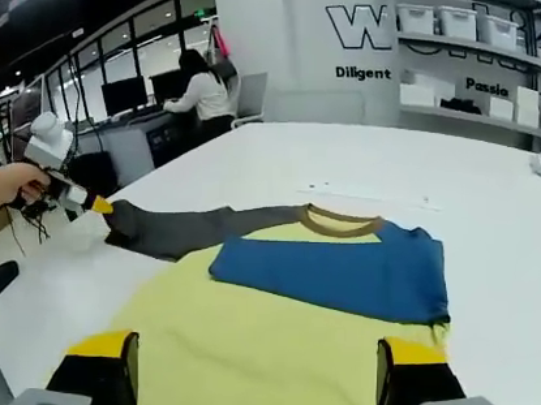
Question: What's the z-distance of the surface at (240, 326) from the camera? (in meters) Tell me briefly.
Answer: Maybe 0.266 meters.

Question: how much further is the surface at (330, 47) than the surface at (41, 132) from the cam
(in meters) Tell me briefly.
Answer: 2.026 meters farther.

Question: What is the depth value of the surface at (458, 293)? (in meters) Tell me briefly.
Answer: Maybe 0.261 meters.

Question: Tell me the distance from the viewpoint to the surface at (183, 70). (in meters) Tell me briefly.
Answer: About 2.013 meters.

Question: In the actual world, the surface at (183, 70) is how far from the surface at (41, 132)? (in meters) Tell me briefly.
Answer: Somewhere around 2.044 meters.

